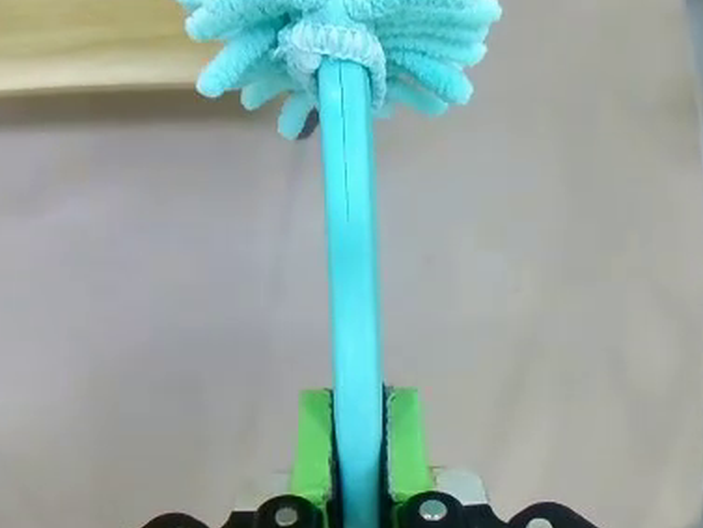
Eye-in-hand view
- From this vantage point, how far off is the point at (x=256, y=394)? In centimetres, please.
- Roughly 53 centimetres.
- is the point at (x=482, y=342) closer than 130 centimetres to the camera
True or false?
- True.
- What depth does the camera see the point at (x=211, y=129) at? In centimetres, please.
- Roughly 52 centimetres.
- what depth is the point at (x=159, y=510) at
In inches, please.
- Roughly 20 inches.
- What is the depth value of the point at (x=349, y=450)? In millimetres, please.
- Roughly 126 millimetres.
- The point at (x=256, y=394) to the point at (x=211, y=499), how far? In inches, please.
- Roughly 4 inches.
